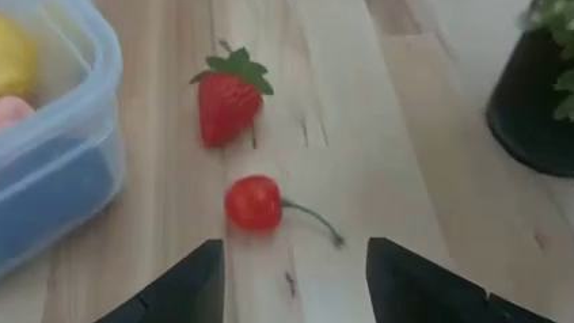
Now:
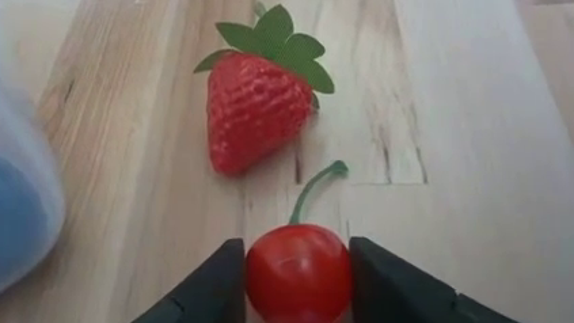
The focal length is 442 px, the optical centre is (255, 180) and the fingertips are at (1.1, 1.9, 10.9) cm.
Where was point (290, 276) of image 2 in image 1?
[254, 203]
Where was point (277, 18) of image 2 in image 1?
[239, 53]
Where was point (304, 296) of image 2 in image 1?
[262, 213]
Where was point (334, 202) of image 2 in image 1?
[276, 160]
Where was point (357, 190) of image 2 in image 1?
[289, 152]
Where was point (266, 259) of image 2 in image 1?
[239, 195]
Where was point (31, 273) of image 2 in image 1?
[102, 210]
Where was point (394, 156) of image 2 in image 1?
[309, 130]
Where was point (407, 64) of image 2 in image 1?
[314, 72]
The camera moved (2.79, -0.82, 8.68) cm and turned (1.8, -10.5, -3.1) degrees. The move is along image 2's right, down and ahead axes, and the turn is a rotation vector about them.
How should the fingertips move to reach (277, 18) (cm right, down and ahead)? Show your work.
Match in image 1: (239, 53)
Lens distortion: small
With the camera's turn undone = (239, 53) rotated by (-1.8, 10.5, 3.1) degrees = (327, 68)
Disparity in x = 327 - 277 = 50 px
Pixels from centre = 327 - 255 = 72 px
Depth = (focal length * move right - pixels from centre * move ahead) / disparity = (442 * 2.79 - 72 * 8.68) / 50 = (1233.18 - 624.96) / 50 = 608.22 / 50 = 12.2 cm
Right of the camera = (x - centre x) * depth / focal length = (277 - 255) * 12.2 / 442 = 0.6 cm
Down from the camera = (y - centre y) * depth / focal length = (18 - 180) * 12.2 / 442 = -4.5 cm
Offset = (right, down, depth) - fingertips = (0.6, -4.5, 12.2) - (1.1, 1.9, 10.9) = (-0.5, -6.4, 1.3) cm
Between the fingers? no
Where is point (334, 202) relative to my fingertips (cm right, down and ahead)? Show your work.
Match in image 1: (276, 160)
Lens distortion: small
With the camera's turn undone = (276, 160) rotated by (-1.8, 10.5, 3.1) degrees = (359, 177)
Disparity in x = 359 - 334 = 25 px
Pixels from centre = 359 - 255 = 104 px
Depth = (focal length * move right - pixels from centre * move ahead) / disparity = (442 * 2.79 - 104 * 8.68) / 25 = (1233.18 - 902.72) / 25 = 330.46 / 25 = 13.2 cm
Right of the camera = (x - centre x) * depth / focal length = (334 - 255) * 13.2 / 442 = 2.4 cm
Down from the camera = (y - centre y) * depth / focal length = (202 - 180) * 13.2 / 442 = 0.7 cm
Offset = (right, down, depth) - fingertips = (2.4, 0.7, 13.2) - (1.1, 1.9, 10.9) = (1.3, -1.2, 2.3) cm
Between the fingers? no
